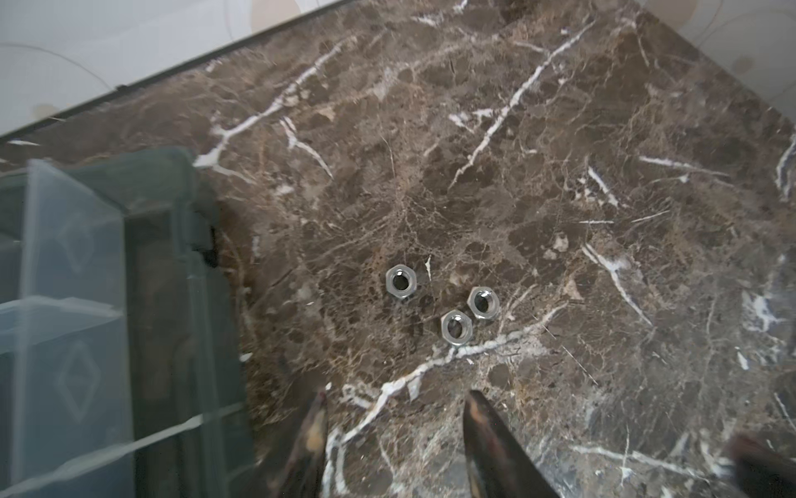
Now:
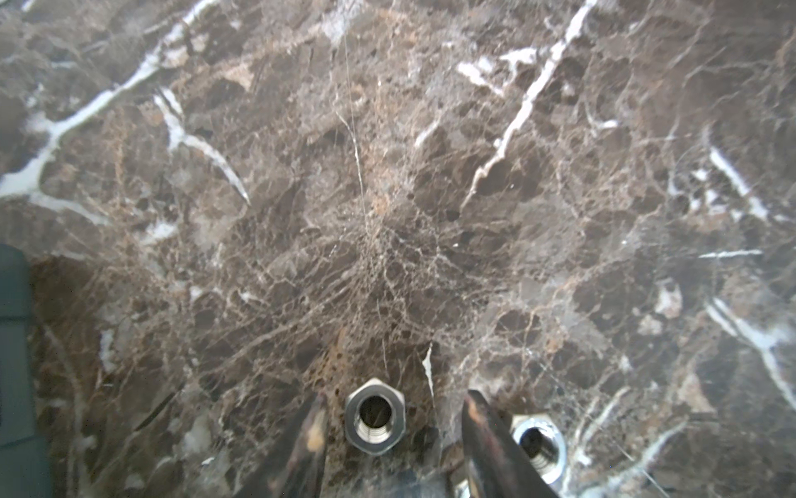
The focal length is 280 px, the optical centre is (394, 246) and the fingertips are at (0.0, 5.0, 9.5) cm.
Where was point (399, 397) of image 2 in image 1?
[413, 275]
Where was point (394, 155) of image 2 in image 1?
[412, 159]
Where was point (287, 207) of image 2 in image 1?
[353, 182]
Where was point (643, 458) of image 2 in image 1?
[543, 319]
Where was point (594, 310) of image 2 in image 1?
[519, 244]
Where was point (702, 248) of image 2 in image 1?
[581, 218]
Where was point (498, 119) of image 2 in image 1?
[470, 144]
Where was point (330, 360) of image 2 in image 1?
[376, 259]
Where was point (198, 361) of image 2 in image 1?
[305, 255]
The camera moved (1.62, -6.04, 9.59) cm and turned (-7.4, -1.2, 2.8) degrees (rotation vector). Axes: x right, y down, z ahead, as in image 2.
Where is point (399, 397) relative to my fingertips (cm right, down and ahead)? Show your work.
In image 1: (413, 275)
Lens distortion: small
Without the rotation = (413, 275) rotated by (7.4, 1.2, -2.8) degrees = (419, 238)
Shift in y = 238 - 397 = -159 px
Pixels from centre = 238 - 246 = -8 px
Depth = (focal length * move down - pixels from centre * move ahead) / shift = (280 * (-6.04) - (-8) * 9.59) / (-159) = (-1691.2 - (-76.72)) / (-159) = -1614.48 / (-159) = 10.2 cm
Right of the camera: about 0.2 cm
Down from the camera: about 5.2 cm
Offset = (right, down, depth) - fingertips = (0.2, 5.2, 10.2) - (0.0, 5.0, 9.5) = (0.2, 0.2, 0.7) cm
Would the fingertips close on that exact spot? yes
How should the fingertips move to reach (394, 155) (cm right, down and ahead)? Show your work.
In image 1: (412, 159)
Lens distortion: small, but non-square pixels can throw off triangulation
Depth: about 13.3 cm
Right of the camera: about 0.0 cm
Down from the camera: about -4.1 cm
Offset = (right, down, depth) - fingertips = (0.0, -4.1, 13.3) - (0.0, 5.0, 9.5) = (0.0, -9.1, 3.8) cm
Would the fingertips close on that exact spot? no
